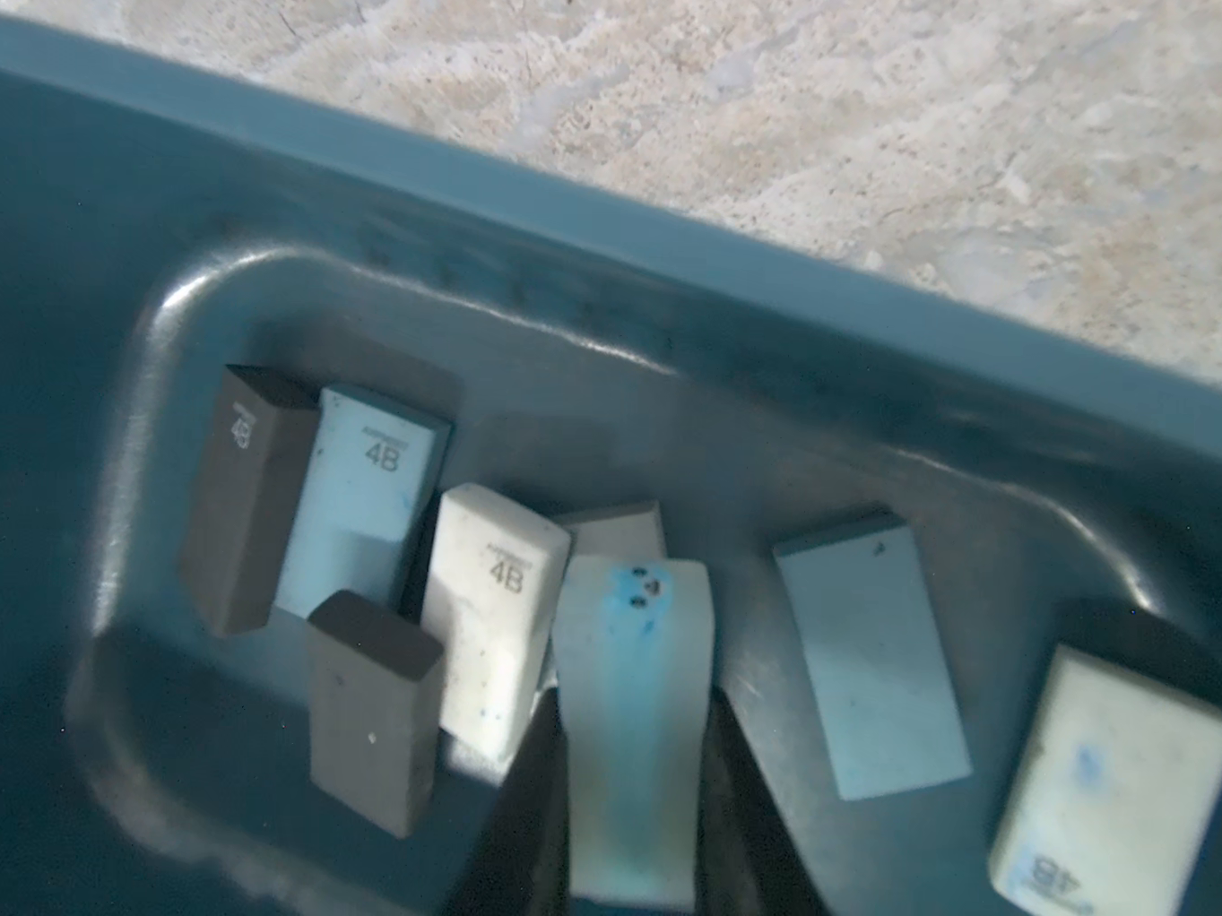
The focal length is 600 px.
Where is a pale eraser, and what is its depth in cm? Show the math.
Position in the image: (633, 782)
Opposite edges: (563, 729), (702, 737)
Apparent span = sqrt((702 - 563)^2 + (737 - 729)^2) = 139 px
True span ≈ 1.9 cm
Depth = focal length * true span / apparent span = 600 * 1.9 / 139 = 8.2 cm
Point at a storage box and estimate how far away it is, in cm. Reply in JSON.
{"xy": [2, 212], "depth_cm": 9.4}
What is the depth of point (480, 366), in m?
0.123
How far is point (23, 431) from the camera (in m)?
0.116
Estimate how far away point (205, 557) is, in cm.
12.0
